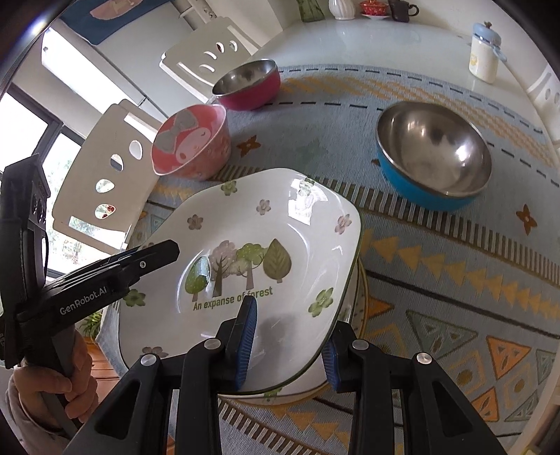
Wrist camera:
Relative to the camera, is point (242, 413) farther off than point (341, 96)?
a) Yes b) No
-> b)
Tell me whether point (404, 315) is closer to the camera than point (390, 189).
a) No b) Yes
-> b)
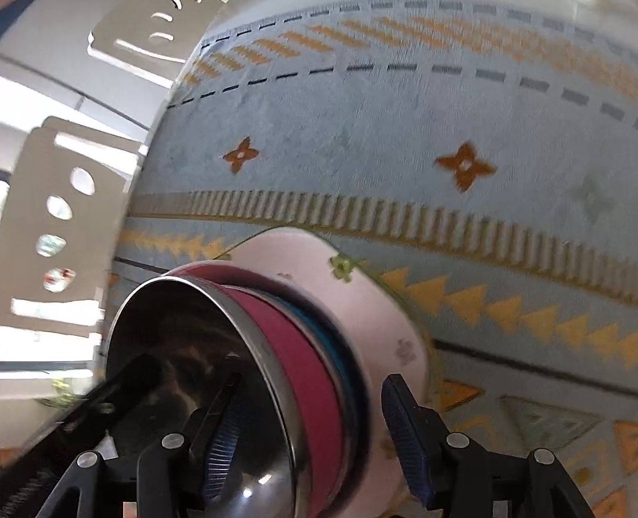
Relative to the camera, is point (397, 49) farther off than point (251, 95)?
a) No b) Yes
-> a)
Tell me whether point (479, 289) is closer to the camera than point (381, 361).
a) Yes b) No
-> b)
